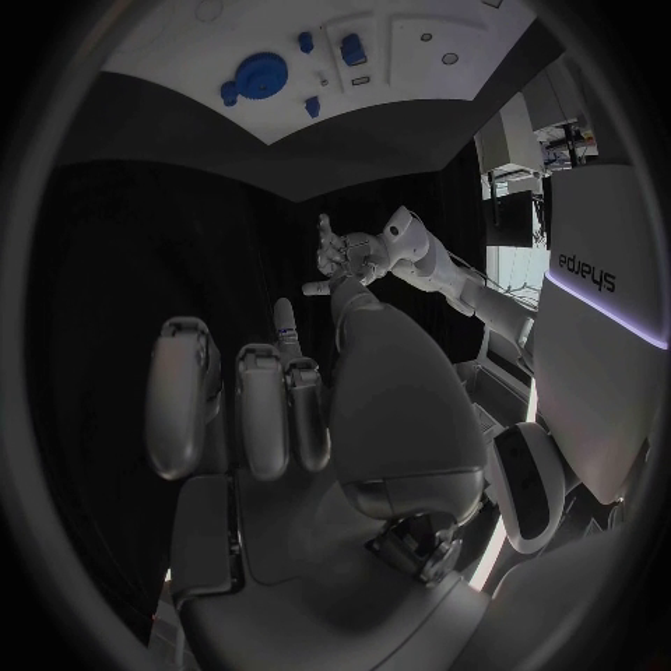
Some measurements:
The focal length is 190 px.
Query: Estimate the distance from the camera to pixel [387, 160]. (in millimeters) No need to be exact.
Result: From the viewpoint of this photo, pixel [387, 160] is 448 mm away.
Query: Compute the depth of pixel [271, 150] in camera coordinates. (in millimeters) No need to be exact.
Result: Looking through the camera, pixel [271, 150] is about 306 mm away.
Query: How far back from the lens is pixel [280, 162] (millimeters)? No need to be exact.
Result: The distance between the lens and pixel [280, 162] is 368 mm.
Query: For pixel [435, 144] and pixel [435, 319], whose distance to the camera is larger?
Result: In this photo, of pixel [435, 144] and pixel [435, 319], the more distant one is pixel [435, 319].
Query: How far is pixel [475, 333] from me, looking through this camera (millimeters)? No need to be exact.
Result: From the lens, pixel [475, 333] is about 1235 mm away.
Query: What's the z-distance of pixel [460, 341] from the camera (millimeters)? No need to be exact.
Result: The photo places pixel [460, 341] at a depth of 1298 mm.
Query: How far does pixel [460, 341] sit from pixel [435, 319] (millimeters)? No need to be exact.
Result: The Euclidean distance from pixel [435, 319] to pixel [460, 341] measures 277 mm.
